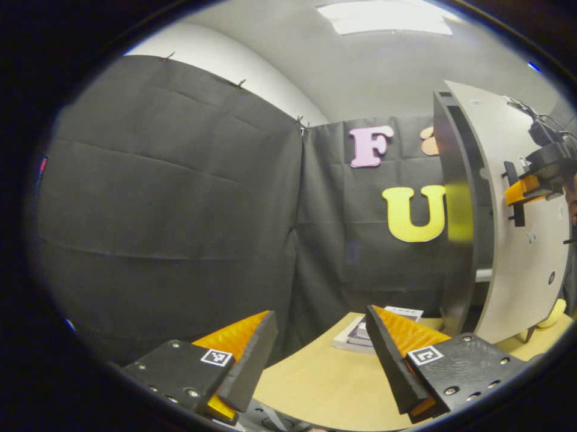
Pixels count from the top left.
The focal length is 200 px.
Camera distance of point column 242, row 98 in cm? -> From where the picture was taken, point column 242, row 98 is about 87.1 cm away.
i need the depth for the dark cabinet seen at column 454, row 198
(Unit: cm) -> Measured from the camera, the dark cabinet seen at column 454, row 198 is 43.3 cm away.
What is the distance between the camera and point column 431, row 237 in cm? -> The depth of point column 431, row 237 is 73.1 cm.
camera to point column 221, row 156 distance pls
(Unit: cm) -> The distance from the camera to point column 221, row 156 is 78.6 cm.
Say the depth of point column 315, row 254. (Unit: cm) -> From the lens, point column 315, row 254 is about 104.3 cm away.
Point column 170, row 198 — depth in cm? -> Judging by eye, point column 170, row 198 is 60.4 cm from the camera.
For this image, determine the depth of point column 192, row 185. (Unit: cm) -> Point column 192, row 185 has a depth from the camera of 67.7 cm.
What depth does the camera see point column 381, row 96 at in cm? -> The estimated depth of point column 381, row 96 from the camera is 181.8 cm.
